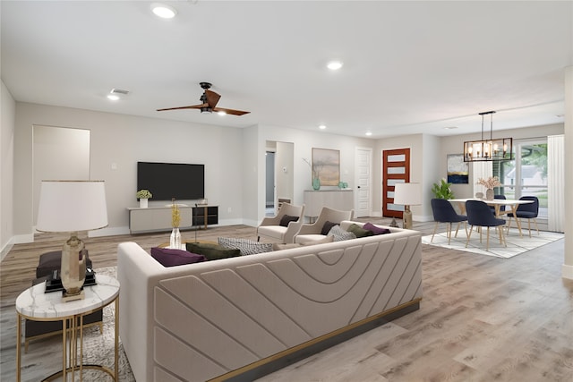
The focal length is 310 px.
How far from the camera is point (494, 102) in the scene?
17.7 feet

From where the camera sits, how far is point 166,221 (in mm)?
6645

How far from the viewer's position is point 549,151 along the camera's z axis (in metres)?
7.27

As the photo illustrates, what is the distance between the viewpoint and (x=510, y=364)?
2006mm

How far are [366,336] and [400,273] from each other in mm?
612

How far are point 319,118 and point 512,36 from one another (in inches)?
167

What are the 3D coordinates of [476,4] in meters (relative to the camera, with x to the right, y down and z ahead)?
(1.50, -1.47, 2.45)

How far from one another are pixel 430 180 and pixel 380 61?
258 inches

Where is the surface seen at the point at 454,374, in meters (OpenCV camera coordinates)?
(1.02, 1.11, 1.89)

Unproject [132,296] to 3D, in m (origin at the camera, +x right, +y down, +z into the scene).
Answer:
(-0.86, 0.59, 1.74)

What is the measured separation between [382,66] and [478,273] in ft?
9.48

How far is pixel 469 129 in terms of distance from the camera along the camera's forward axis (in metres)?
8.21

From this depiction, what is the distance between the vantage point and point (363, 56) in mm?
3477

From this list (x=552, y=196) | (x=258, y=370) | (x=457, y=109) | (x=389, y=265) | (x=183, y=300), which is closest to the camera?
(x=183, y=300)

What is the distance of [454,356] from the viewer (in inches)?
82.2

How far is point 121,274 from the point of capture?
6.83ft

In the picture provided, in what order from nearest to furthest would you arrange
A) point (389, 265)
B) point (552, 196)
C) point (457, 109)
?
point (389, 265), point (457, 109), point (552, 196)

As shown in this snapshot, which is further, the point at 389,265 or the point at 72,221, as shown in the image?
the point at 389,265

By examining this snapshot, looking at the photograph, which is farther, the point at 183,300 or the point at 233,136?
the point at 233,136

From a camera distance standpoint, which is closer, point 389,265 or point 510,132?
point 389,265

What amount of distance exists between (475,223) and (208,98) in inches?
193

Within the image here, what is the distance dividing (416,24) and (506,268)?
11.2 feet

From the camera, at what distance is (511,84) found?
442 cm
